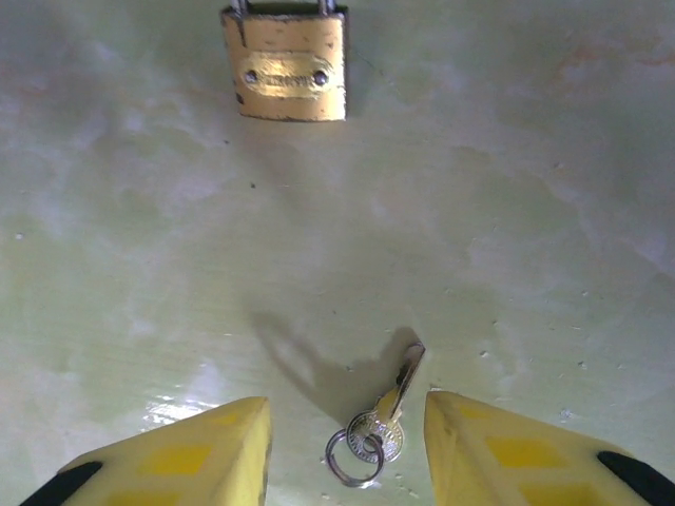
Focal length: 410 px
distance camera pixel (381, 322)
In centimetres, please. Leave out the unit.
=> 11.2
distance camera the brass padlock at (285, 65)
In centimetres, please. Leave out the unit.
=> 9.8
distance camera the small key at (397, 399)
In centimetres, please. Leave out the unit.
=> 11.1
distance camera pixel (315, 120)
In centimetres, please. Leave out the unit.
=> 10.7
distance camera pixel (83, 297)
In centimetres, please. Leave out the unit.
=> 12.2
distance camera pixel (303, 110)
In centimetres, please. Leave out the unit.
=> 10.5
